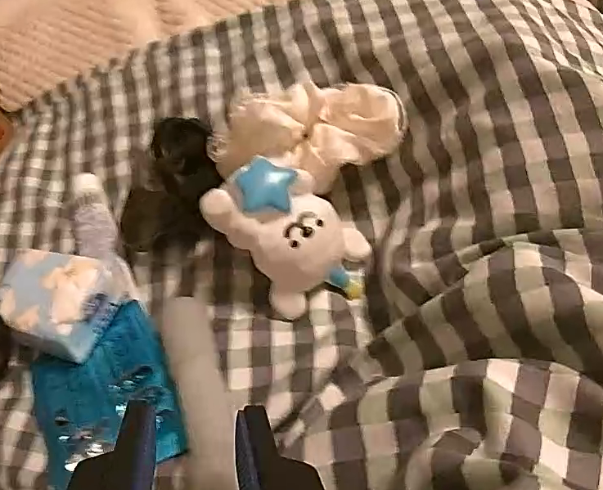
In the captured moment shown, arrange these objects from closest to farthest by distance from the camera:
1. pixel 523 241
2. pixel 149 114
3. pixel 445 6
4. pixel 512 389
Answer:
pixel 512 389
pixel 523 241
pixel 445 6
pixel 149 114

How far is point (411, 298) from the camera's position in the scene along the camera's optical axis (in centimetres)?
19.5

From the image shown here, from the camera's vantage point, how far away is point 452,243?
7.78 inches

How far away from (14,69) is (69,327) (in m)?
0.323

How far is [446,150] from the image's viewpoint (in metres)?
0.223

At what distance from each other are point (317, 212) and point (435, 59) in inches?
3.95

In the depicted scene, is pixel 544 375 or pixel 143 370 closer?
pixel 544 375

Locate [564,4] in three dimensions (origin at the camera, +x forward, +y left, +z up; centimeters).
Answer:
(26.3, -17.3, 15.1)

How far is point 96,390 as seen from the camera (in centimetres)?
20.2

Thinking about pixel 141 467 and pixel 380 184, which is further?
pixel 380 184

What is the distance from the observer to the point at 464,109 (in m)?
0.219

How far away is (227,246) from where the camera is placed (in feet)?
0.834

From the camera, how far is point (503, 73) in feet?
0.671

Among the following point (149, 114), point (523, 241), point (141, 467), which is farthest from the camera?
point (149, 114)

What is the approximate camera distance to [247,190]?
0.214 metres

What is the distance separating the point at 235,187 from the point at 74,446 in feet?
0.429

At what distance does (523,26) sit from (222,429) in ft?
0.747

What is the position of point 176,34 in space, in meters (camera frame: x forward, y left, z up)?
(0.349, 0.087, 0.160)

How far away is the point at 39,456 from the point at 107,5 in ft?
1.278

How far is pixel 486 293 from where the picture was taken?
0.507ft

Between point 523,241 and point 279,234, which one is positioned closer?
point 523,241

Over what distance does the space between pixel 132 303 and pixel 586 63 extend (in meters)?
0.263

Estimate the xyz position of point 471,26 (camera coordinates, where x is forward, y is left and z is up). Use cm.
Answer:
(23.2, -9.1, 11.1)
